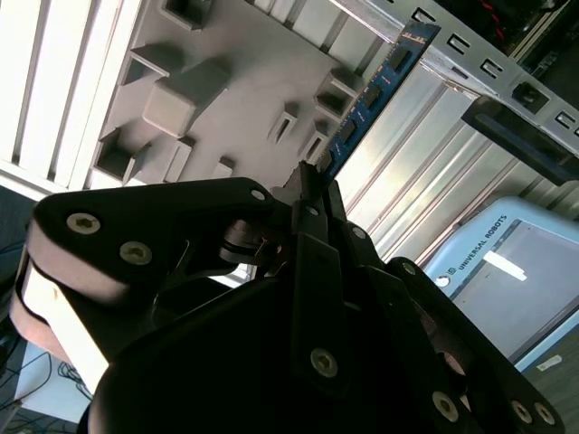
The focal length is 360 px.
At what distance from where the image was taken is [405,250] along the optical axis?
44.5 cm

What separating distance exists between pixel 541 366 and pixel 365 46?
2164mm

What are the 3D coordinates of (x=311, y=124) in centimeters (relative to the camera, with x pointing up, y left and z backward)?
(9.1, -2.3, -36.2)

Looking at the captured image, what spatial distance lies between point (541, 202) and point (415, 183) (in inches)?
5.79

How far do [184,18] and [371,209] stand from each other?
27.0 cm

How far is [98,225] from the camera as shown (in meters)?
0.078

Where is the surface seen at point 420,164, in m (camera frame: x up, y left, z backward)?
(0.054, -0.142, -0.386)

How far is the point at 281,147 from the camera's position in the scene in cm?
37.6

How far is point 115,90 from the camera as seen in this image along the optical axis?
35.6cm

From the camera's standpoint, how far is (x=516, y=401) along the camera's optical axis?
0.280ft

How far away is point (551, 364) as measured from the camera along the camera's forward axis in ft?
5.987

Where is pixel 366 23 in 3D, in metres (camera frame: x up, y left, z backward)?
(0.163, -0.067, -0.306)

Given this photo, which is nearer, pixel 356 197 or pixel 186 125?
pixel 186 125

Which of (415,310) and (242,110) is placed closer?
(415,310)

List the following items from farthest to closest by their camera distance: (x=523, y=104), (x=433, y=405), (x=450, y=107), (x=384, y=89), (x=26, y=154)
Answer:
(x=26, y=154), (x=450, y=107), (x=523, y=104), (x=384, y=89), (x=433, y=405)

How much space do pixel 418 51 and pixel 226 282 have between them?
0.405m

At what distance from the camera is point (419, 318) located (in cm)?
9.0

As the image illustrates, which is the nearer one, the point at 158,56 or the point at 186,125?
the point at 186,125

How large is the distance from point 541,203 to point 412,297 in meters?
0.384

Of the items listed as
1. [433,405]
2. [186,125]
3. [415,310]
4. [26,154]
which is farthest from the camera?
[26,154]

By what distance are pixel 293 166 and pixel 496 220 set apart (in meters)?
0.223

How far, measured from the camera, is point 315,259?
0.095m

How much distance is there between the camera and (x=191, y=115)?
0.733 ft
